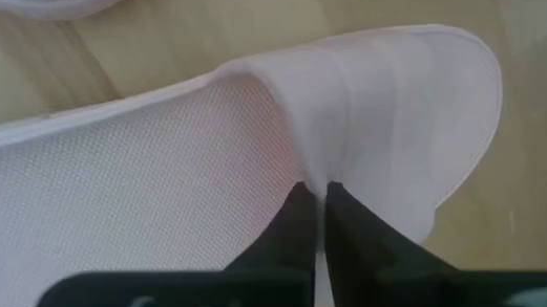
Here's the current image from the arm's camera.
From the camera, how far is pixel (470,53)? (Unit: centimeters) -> 16.8 cm or so.
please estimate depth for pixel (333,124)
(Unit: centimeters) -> That's 12.8 cm.
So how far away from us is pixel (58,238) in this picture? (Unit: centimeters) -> The depth is 13.7 cm.
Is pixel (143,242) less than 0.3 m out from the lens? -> yes
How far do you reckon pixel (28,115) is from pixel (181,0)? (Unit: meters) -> That's roughly 0.074 m.
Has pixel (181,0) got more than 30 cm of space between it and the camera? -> no
